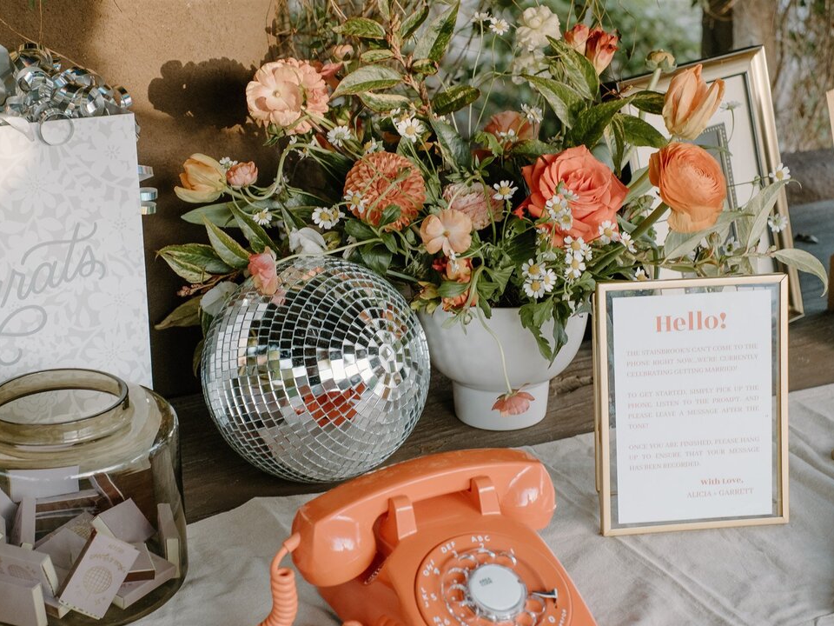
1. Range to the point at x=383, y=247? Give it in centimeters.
139 centimetres
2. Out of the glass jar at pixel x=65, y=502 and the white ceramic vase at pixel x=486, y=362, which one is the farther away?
the white ceramic vase
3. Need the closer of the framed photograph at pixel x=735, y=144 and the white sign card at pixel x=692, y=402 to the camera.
the white sign card
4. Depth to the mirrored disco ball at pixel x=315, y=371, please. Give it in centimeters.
130 centimetres
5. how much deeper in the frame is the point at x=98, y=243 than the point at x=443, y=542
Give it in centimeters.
19 centimetres
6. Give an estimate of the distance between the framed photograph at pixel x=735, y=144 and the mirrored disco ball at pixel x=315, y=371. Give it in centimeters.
63 centimetres
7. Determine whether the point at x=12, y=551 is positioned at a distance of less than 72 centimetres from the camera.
nope
